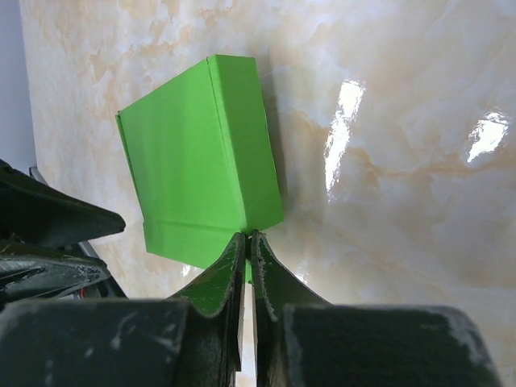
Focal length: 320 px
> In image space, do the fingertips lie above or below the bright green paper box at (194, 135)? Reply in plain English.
The fingertips appear below the bright green paper box at (194, 135) in the photo.
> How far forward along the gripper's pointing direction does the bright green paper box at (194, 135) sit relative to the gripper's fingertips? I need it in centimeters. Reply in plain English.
Close to 4.2cm.
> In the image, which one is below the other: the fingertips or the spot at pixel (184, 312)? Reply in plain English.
In the image, the spot at pixel (184, 312) is below the fingertips.
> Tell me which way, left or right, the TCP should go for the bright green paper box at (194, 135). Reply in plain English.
Left!
